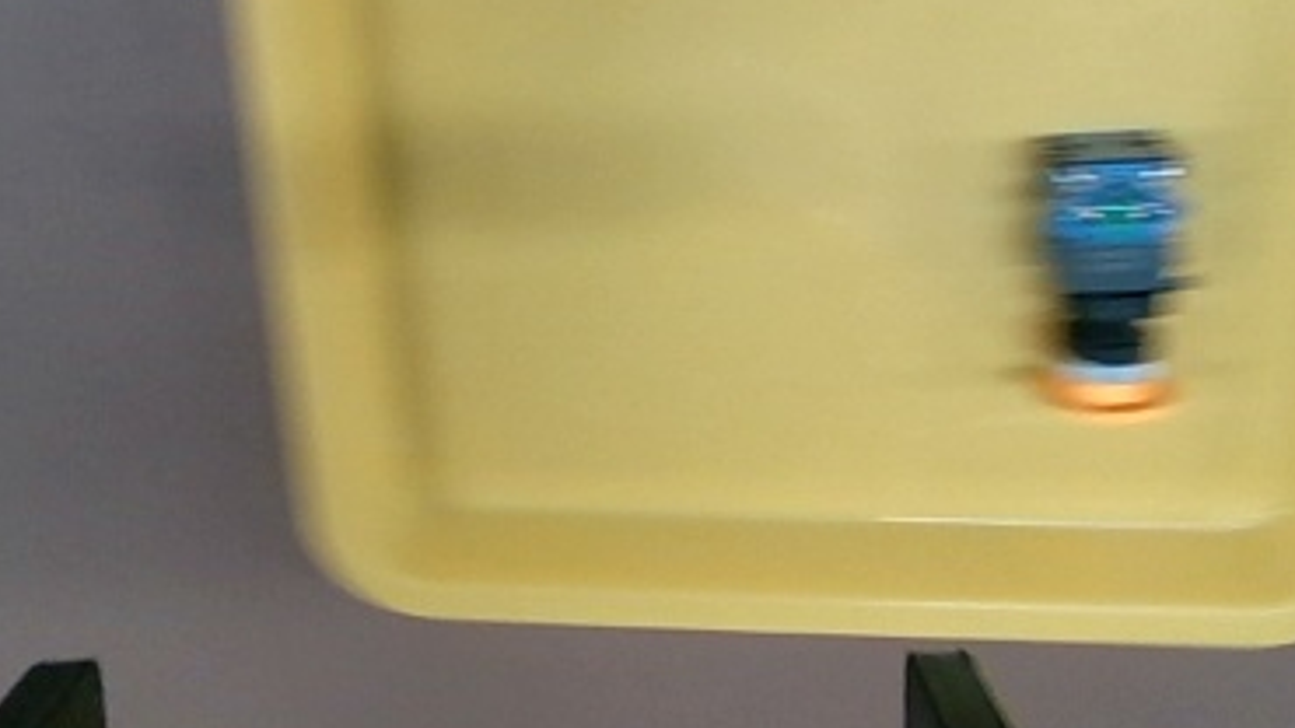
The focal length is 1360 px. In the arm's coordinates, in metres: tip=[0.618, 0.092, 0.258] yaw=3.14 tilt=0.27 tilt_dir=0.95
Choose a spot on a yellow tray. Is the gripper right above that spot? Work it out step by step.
Yellow tray: pixel (652, 89)
Spot straight below the gripper: (685, 103)
Offset right in the image ≈ -0.009 m
Offset up in the image ≈ 0.004 m
Image right, in the arm's axes = (cos(yaw), sin(yaw)) = (cos(3.14), sin(3.14)) = (-1.000, 0.002)
Image up, in the arm's axes = (-sin(yaw), cos(yaw)) = (-0.002, -1.000)
Move = offset right × image right + offset up × image up = -0.009 × (-1.000, 0.002) + 0.004 × (-0.002, -1.000) = (0.009, -0.004) m
Goal = tip + move = (0.618, 0.092) + (0.009, -0.004) = (0.627, 0.088) m
Length of the move = √(0.009² + (-0.004)²) = 0.010 m
Lined up (within 0.02 m)? 0.010 < 0.02, so yes
